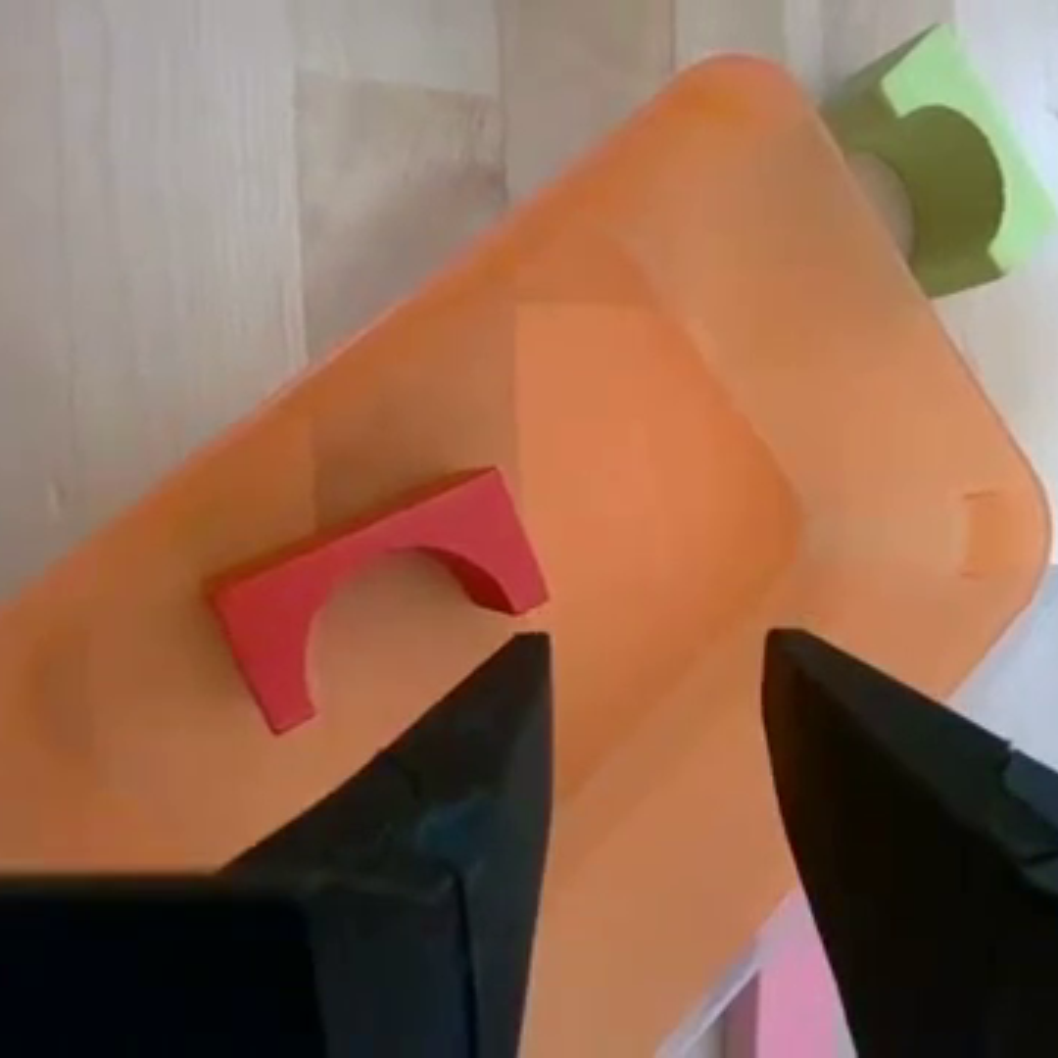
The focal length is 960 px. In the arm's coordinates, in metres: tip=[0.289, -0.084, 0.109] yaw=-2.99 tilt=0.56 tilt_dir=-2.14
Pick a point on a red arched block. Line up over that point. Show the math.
Red arched block: pixel (454, 518)
Where the gripper would land: (416, 632)
Gap right in the picture ≈ 0.000 m
Gap up in the picture ≈ 0.023 m
Picture right, in the arm's axes = (cos(yaw), sin(yaw)) = (cos(-2.99), sin(-2.99)) = (-0.989, -0.151)
Picture up, in the arm's axes = (-sin(yaw), cos(yaw)) = (0.151, -0.989)
Move = gap right × picture right + gap up × picture up = 0.000 × (-0.989, -0.151) + 0.023 × (0.151, -0.989) = (0.003, -0.023) m
Goal = tip + move = (0.289, -0.084) + (0.003, -0.023) = (0.292, -0.107) m
Distance to move = √(0.003² + (-0.023)²) = 0.023 m
Lined up already (within 0.02 m)? 0.023 ≥ 0.02, so no
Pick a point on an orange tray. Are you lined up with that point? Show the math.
Orange tray: pixel (674, 351)
Where the gripper would land: (416, 632)
Gap right in the picture ≈ 0.065 m
Gap up in the picture ≈ 0.069 m
Picture right, in the arm's axes = (cos(yaw), sin(yaw)) = (cos(-2.99), sin(-2.99)) = (-0.989, -0.151)
Picture up, in the arm's axes = (-sin(yaw), cos(yaw)) = (0.151, -0.989)
Move = gap right × picture right + gap up × picture up = 0.065 × (-0.989, -0.151) + 0.069 × (0.151, -0.989) = (-0.054, -0.078) m
Goal = tip + move = (0.289, -0.084) + (-0.054, -0.078) = (0.235, -0.162) m
Distance to move = √((-0.054)² + (-0.078)²) = 0.095 m
Lined up (within 0.02 m)? 0.095 ≥ 0.02, so no
